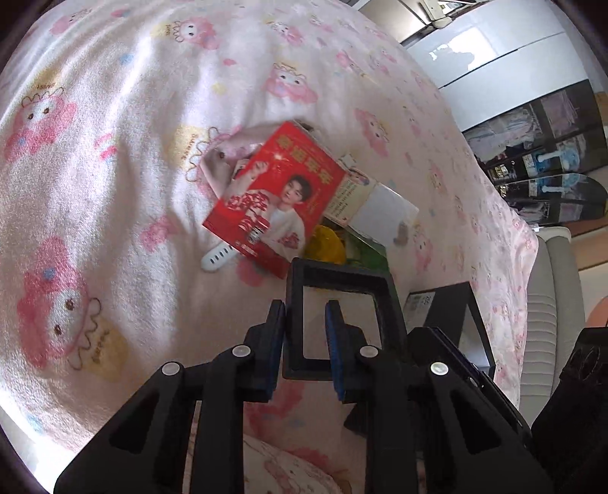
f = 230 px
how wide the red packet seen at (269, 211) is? 8.4 cm
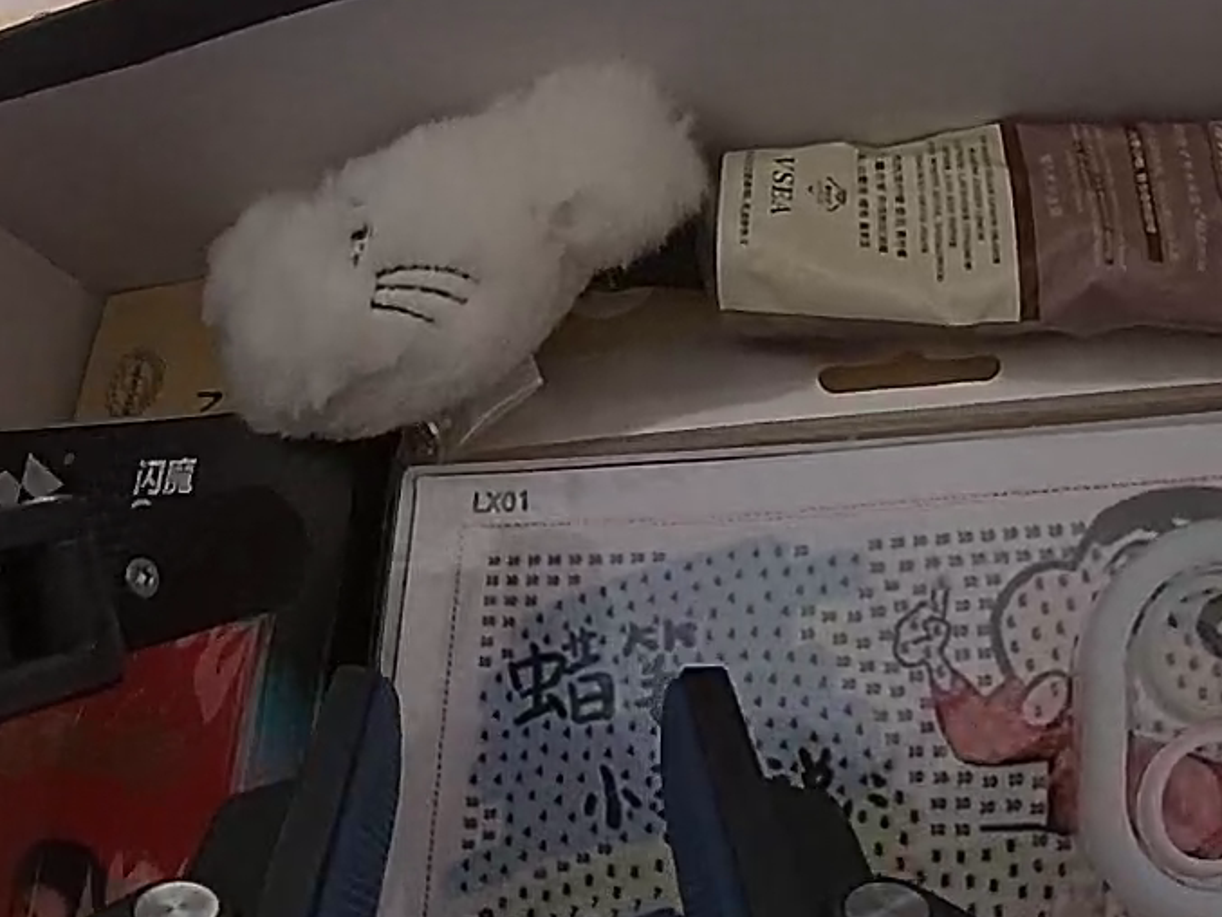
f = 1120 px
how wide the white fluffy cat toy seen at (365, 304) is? 4.1 cm
